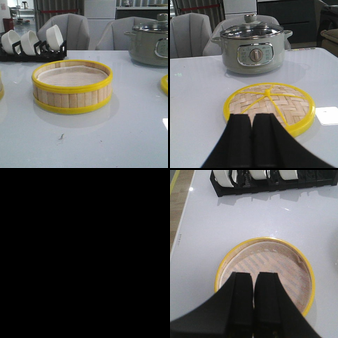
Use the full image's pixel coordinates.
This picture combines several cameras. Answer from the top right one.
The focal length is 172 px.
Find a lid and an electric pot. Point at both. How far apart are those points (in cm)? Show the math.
Lid: at (269, 104), depth ≈ 39.0 cm
Electric pot: at (252, 48), depth ≈ 55.8 cm
Offset across the image ≈ 16.1 cm
Depth offset = 55.8 − 39.0 = 16.8 cm
Distance = √(offset across the image² + depth offset²) = √(16.1² + 16.8²) = 23.3 cm
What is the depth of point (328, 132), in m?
0.354
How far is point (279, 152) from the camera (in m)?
0.076
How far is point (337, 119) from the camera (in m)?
0.387
